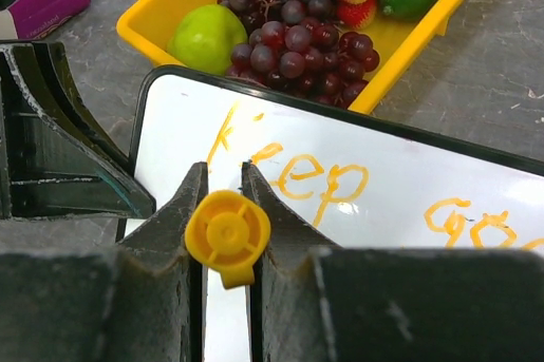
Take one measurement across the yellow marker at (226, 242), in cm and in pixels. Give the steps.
Actual span ≈ 1.6 cm
Edges: (204, 265), (260, 208)
Apparent span = √((260 − 204)² + (265 − 208)²) = 80 px
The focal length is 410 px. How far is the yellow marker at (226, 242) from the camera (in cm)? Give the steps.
Depth = focal length × actual span / apparent span = 410 × 1.6 / 80 = 8.2 cm
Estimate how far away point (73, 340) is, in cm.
3.1
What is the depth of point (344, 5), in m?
0.37
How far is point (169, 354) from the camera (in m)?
0.06
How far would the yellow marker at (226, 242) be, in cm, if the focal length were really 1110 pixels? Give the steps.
Depth = focal length × actual span / apparent span = 1110 × 1.6 / 80 = 22.2 cm
